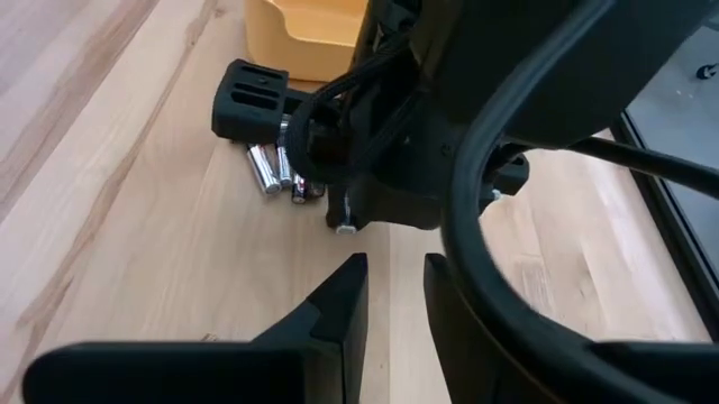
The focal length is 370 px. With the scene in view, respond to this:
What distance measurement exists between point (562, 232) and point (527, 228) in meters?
0.038

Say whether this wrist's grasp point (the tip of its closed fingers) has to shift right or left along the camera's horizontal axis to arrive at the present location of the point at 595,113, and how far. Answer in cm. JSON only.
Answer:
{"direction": "right", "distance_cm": 6.1}

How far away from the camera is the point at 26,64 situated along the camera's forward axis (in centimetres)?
26.7

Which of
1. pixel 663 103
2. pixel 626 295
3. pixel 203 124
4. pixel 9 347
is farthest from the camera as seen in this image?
pixel 663 103

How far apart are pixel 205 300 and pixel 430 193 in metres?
0.149

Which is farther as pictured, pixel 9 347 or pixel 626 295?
pixel 626 295

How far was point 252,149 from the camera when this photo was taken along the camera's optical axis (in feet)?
0.891

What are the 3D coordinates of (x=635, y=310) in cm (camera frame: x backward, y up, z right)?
(-30.8, -9.2, 23.5)

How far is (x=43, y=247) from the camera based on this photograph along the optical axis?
20.4cm

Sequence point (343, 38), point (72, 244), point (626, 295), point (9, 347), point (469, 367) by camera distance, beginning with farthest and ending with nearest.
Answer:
point (343, 38) > point (626, 295) > point (72, 244) > point (9, 347) > point (469, 367)

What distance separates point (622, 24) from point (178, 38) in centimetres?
34.9

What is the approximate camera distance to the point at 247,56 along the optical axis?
0.341 m

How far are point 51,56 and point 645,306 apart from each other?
20.90 inches

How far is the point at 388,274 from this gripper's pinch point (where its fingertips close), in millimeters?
153

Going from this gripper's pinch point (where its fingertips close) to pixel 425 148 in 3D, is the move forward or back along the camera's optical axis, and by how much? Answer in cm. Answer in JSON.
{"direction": "forward", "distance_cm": 3.7}

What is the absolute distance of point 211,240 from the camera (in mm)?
235

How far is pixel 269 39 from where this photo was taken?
0.300m

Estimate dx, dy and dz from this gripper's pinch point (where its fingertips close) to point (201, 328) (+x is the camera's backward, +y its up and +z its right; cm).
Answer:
(-9.7, -5.3, -10.2)

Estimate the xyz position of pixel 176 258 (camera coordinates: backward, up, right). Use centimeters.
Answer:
(-22.3, -3.4, -11.4)

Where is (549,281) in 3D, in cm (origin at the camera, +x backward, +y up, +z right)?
(-29.9, -6.5, 15.6)

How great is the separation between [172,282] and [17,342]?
0.236ft

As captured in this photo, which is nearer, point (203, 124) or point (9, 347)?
point (9, 347)

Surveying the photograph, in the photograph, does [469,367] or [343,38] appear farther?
[343,38]

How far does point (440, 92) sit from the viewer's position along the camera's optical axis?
10.2cm

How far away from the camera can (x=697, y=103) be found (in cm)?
279.4

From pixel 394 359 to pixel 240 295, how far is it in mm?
104

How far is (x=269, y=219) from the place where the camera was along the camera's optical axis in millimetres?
256
